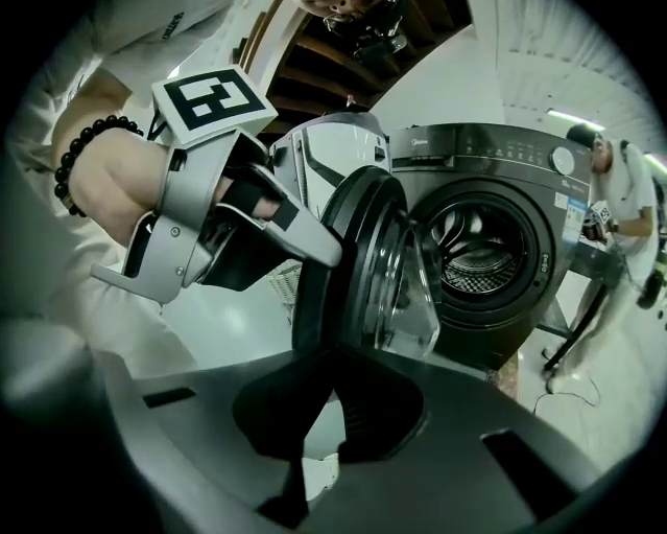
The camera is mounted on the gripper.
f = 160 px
### the point at (298,236) vs the point at (427,136), which is further away
Tell me briefly.
the point at (427,136)

### The point at (370,145) farther than the point at (302,256) by? Tell me briefly.
Around 55.2 cm, I think.

### Roughly how much farther back than the point at (201,212) is the point at (320,199)? Tell me briefly.
The gap is 71.7 cm.

### depth of the point at (198,272)
Tell me briefly.
It's roughly 8.1 cm from the lens.

### Give the 3D distance separating the point at (198,272) and the point at (302,256). Tell me briefly.
roughly 7.4 cm

